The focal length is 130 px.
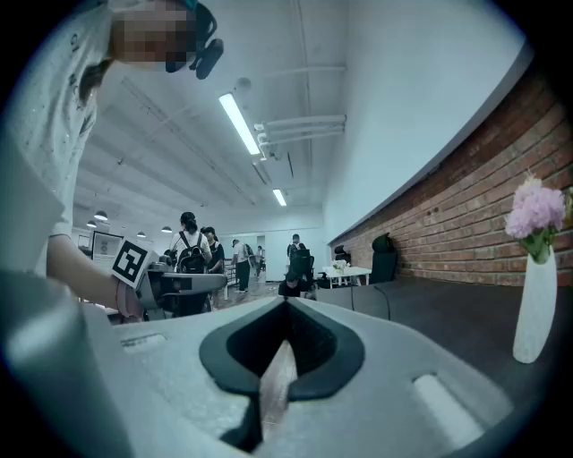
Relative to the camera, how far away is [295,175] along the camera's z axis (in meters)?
3.609

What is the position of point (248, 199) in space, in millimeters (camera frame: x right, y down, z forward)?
(-1462, -1116, 4933)

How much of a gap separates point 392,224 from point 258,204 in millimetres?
5005

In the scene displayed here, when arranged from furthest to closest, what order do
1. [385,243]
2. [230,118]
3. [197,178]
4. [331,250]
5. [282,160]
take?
1. [331,250]
2. [197,178]
3. [282,160]
4. [230,118]
5. [385,243]

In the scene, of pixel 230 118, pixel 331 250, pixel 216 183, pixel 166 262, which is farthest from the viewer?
pixel 331 250

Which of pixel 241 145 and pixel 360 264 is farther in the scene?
pixel 241 145

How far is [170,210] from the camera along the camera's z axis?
4870 millimetres

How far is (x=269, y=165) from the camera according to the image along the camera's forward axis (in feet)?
8.509

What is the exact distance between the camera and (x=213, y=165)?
295.0 centimetres

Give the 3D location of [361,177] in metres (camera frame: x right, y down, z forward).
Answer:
(0.900, -0.623, 1.475)

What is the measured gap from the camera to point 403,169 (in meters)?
0.731

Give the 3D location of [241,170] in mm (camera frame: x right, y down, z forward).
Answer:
(-1233, -1563, 3369)

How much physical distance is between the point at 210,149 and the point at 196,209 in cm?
404.6

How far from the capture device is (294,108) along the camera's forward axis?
68.15 inches

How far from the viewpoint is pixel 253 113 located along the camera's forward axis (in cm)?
177.8

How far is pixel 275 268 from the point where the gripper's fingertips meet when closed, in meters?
5.197

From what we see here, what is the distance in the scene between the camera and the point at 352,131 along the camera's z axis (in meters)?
1.441

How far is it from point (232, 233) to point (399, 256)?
5.503m

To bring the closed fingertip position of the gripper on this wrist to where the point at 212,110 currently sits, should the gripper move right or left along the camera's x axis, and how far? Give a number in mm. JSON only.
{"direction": "left", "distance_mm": 1215}

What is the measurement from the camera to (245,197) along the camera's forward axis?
4.770 m

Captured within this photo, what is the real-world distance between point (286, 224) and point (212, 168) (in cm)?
322.7

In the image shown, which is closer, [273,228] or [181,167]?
[181,167]

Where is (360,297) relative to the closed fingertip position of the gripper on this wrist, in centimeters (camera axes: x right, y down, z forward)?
(41.7, 33.4, 55.3)

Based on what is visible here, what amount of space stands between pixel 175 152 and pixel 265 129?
2405mm

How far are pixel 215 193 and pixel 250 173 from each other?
1.647m

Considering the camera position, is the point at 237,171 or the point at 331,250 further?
the point at 331,250

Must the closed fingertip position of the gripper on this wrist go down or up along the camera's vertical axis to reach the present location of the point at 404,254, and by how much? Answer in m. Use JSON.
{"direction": "down", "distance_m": 0.175}
